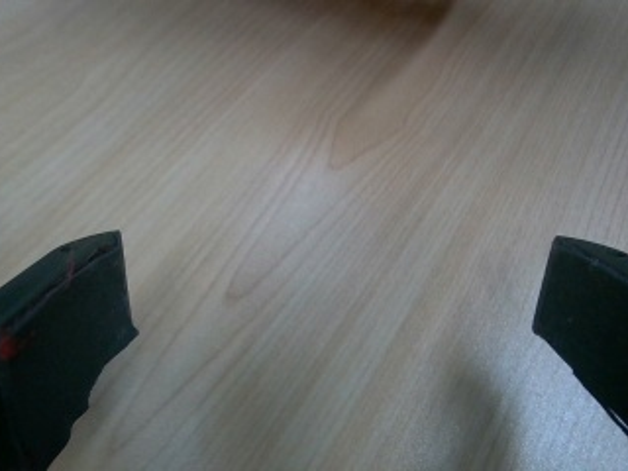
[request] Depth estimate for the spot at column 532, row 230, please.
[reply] 132mm
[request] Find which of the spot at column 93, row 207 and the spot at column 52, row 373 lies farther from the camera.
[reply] the spot at column 93, row 207
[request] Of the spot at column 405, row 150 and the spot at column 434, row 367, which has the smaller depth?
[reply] the spot at column 434, row 367
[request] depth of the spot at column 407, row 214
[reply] 138mm
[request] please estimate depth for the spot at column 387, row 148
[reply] 154mm
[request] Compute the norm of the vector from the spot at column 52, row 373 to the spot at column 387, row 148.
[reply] 124mm
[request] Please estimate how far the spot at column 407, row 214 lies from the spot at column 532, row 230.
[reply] 37mm
